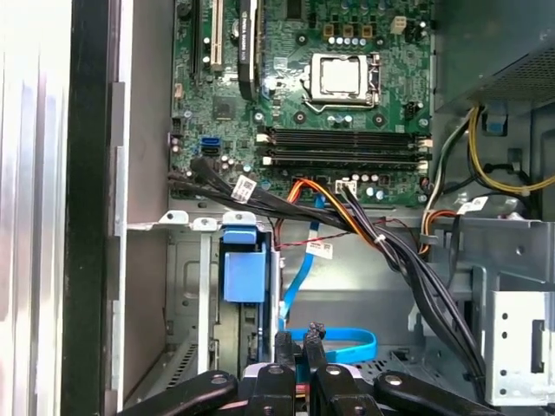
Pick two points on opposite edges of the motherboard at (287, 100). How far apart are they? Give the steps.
True size ≈ 24.2 cm
Edges: (173, 98), (430, 103)
Size in the image = √((430 - 173)² + (103 - 98)²) = 257 px
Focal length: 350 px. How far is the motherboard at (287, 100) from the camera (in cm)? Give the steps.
Distance = focal length × true size / size in the image = 350 × 24.2 / 257 = 33.0 cm
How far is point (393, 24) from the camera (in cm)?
32.0
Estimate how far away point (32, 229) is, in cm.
33.4
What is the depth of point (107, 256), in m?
0.166
